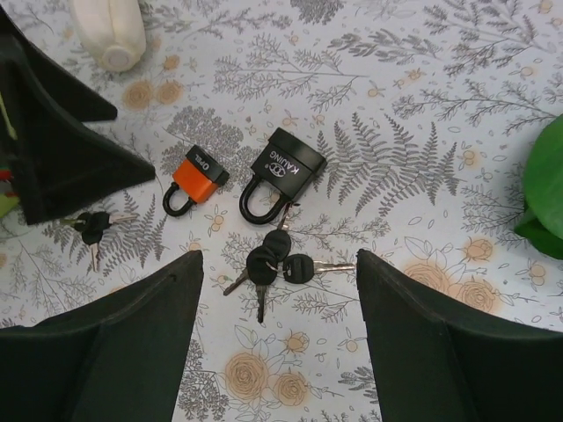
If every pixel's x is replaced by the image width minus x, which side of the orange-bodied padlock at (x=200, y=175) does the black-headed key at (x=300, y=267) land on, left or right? left
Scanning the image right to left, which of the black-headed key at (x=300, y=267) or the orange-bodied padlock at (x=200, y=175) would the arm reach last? the orange-bodied padlock
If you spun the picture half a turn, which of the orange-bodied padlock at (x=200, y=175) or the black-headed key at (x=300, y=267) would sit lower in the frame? the orange-bodied padlock
